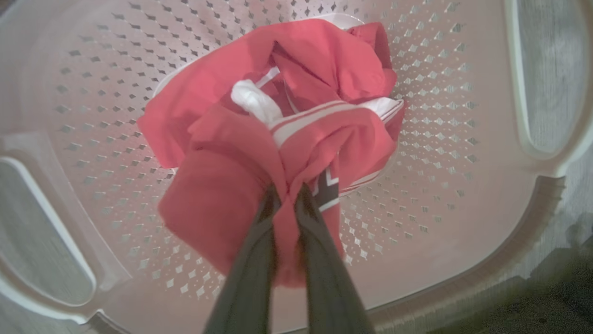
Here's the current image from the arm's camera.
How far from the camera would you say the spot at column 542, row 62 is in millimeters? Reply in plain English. Around 295 mm.
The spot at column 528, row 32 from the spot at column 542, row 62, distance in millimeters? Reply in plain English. That's roughly 49 mm.
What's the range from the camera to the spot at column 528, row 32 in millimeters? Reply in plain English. That's 282 mm.
